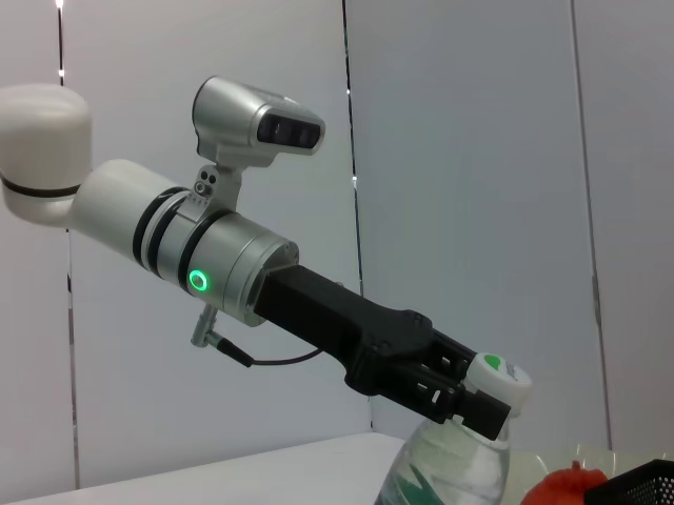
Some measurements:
What depth does the camera see the surface at (398, 234) at in cm?
89.0 centimetres
the surface at (51, 419) further than 50 centimetres from cam
yes
I'm trying to tell which is farther from the camera, the surface at (206, 361) or the surface at (593, 439).
the surface at (206, 361)
Is the surface at (576, 106) or the surface at (45, 282) the nearer one?
the surface at (576, 106)
Need depth of the surface at (338, 100) from the camera. I need it in cm.
97.1 centimetres
